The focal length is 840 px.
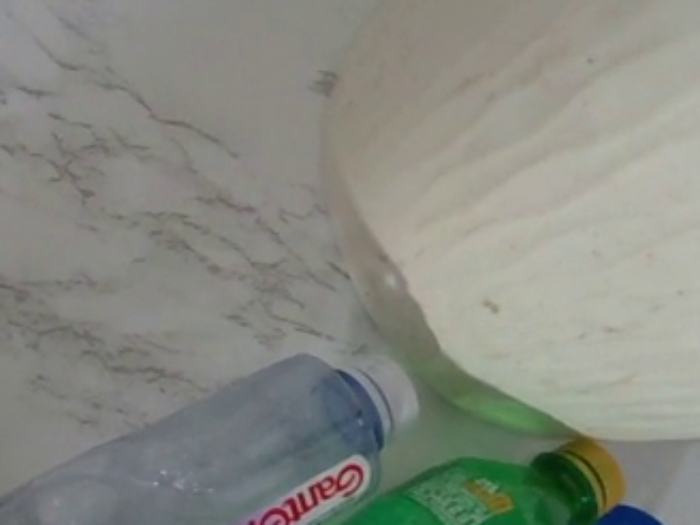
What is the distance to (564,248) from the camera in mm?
240

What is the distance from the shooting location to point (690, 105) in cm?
19.3

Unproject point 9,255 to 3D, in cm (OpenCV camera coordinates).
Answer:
(-11.7, -0.3, 27.6)

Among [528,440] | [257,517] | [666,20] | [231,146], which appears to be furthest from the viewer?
[528,440]

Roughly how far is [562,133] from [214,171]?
0.472 ft

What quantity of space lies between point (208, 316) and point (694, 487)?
24.8 centimetres

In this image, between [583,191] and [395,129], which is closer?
[583,191]

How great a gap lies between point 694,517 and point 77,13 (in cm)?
34.7

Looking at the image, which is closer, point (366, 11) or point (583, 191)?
point (583, 191)

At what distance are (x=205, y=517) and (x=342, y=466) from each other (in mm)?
48

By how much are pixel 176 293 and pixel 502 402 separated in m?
0.130

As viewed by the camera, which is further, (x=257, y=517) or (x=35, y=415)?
(x=35, y=415)

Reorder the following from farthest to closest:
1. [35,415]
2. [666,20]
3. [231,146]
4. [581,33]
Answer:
[231,146]
[35,415]
[581,33]
[666,20]

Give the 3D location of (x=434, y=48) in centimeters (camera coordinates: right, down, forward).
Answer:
(2.5, -6.7, 27.6)

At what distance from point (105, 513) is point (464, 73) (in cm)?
16.5

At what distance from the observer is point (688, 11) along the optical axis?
18.8 cm

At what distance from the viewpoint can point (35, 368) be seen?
27.1cm

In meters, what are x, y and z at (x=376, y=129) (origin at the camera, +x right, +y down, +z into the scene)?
(0.008, -0.047, 0.306)

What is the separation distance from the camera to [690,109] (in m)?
0.193

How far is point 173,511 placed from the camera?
23.1 centimetres

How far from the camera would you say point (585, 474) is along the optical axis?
1.059ft

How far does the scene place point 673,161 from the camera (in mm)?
201

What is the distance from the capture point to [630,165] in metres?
0.211
